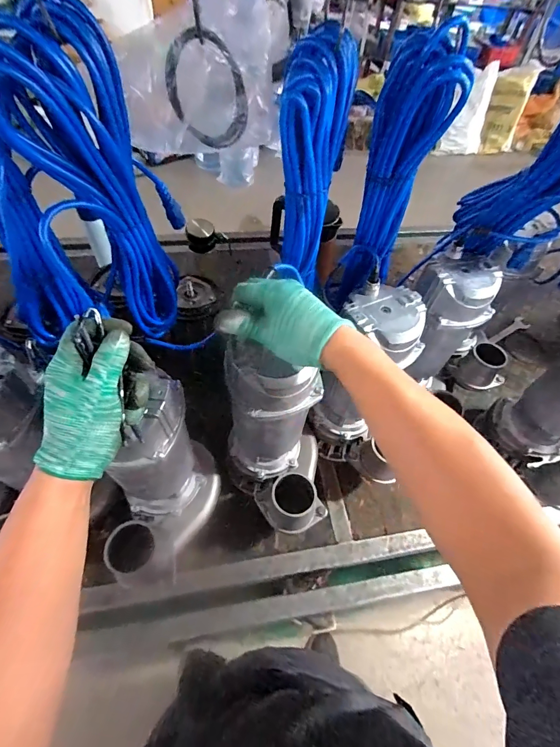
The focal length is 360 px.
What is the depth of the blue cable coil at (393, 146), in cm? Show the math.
Endpoints: (461, 17), (334, 310)
Actual size ≈ 39.0 cm
Size in pixels = √((461 - 334)² + (310 - 17)²) = 319 px
Distance from the camera = focal length × actual size / size in pixels = 360 × 39.0 / 319 = 44.0 cm
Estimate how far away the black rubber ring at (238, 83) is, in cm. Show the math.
Endpoints: (180, 33), (235, 143)
Actual size ≈ 11.5 cm
Size in pixels = √((235 - 180)² + (143 - 33)²) = 123 px
Distance from the camera = focal length × actual size / size in pixels = 360 × 11.5 / 123 = 33.7 cm
